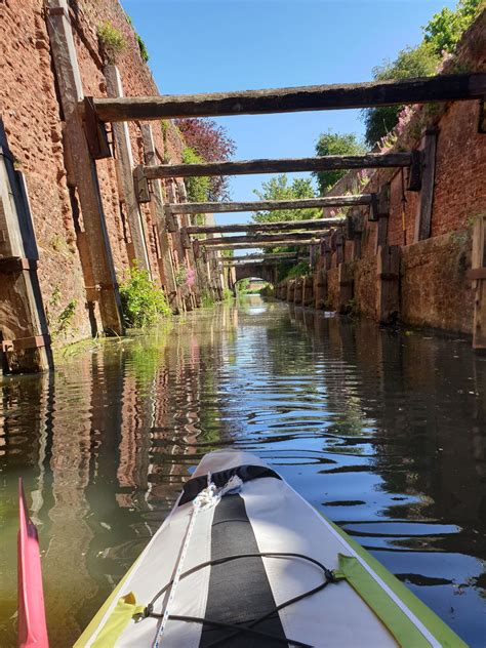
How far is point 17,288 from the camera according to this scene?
475 centimetres

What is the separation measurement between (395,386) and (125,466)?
2.39 m

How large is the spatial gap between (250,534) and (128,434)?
172cm

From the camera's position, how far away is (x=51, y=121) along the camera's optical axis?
24.4ft

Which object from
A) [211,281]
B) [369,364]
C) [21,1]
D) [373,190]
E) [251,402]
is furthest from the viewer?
[211,281]

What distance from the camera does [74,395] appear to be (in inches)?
153

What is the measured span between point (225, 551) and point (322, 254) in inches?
875

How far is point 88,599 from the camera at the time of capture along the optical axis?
4.24 ft

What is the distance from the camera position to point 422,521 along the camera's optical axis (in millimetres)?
1652

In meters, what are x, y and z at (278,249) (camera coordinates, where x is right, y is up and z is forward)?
(2.95, 6.20, 38.84)

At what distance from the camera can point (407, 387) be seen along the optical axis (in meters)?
3.74

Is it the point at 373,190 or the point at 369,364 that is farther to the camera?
the point at 373,190

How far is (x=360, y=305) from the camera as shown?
1159 cm

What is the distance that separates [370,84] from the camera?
262 inches

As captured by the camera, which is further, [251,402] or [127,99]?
[127,99]

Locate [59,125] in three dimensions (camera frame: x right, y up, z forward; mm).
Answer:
(-2982, 3233, 7586)

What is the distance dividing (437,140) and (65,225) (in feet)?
23.7

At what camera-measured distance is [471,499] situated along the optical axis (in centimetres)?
181

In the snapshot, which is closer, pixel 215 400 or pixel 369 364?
pixel 215 400

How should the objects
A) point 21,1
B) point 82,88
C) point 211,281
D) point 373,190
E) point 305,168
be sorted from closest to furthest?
point 21,1 → point 82,88 → point 305,168 → point 373,190 → point 211,281

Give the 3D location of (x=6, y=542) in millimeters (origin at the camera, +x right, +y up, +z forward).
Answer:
(-838, -776, 1651)

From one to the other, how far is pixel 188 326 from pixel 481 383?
773 centimetres

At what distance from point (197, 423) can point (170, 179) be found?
1473 centimetres
